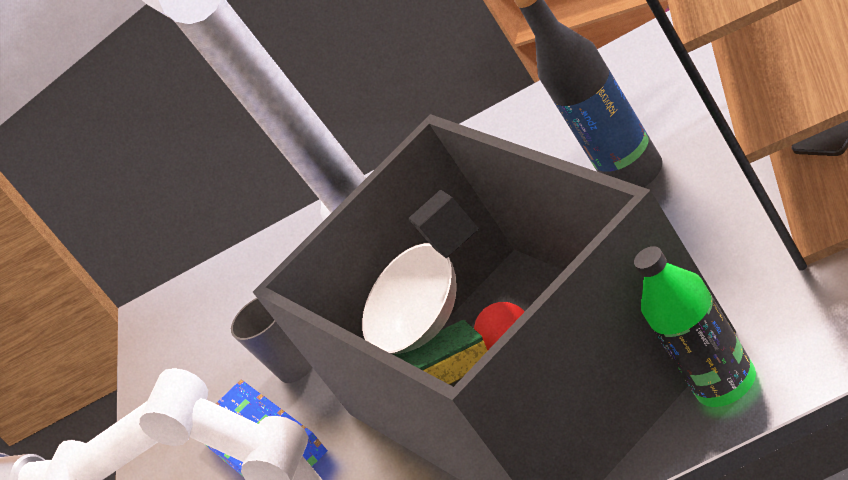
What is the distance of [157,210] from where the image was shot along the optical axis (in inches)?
170.27

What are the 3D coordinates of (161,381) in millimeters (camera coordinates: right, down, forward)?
(-283, 152, 2136)

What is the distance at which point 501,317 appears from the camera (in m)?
2.242

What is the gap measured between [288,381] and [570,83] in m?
0.524

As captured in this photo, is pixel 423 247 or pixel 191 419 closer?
pixel 191 419

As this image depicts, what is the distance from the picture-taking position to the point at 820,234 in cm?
215.9

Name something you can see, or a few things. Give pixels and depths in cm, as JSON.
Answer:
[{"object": "sponge", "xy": [448, 353], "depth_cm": 221.2}, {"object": "cup", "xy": [269, 342], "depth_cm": 242.6}]

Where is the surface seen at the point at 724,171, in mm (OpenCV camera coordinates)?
(355, -81, 2342)

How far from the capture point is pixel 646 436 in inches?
82.29

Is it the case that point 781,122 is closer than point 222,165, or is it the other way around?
point 781,122

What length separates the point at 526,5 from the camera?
2.263m

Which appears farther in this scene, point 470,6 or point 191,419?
point 470,6

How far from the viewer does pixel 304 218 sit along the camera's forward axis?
8.984ft

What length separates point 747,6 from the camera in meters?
1.965

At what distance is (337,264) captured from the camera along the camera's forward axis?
7.527 ft

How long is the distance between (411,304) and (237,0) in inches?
105.75

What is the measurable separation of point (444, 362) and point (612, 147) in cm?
35.1

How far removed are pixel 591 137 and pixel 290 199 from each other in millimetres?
1788
